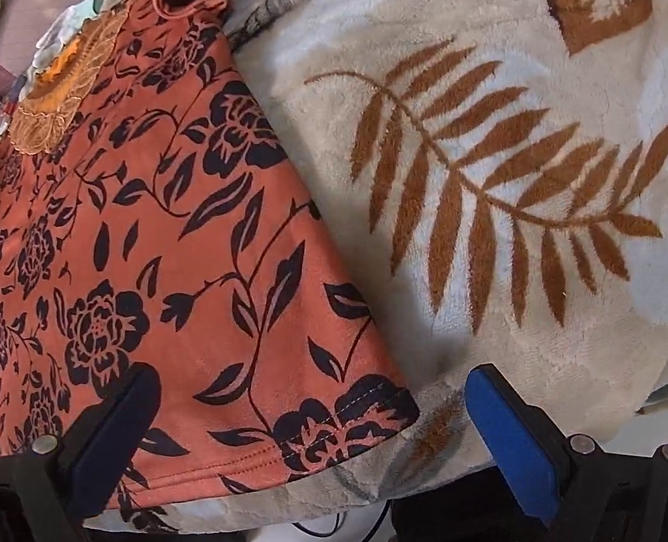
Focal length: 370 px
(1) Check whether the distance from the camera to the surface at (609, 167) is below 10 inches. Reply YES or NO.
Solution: YES
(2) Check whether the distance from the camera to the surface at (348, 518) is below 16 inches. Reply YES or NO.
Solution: NO
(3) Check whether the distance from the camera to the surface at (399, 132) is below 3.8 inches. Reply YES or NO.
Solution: NO
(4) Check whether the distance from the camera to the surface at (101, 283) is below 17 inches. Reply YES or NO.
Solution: YES
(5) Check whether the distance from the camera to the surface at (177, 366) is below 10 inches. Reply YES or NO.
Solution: YES
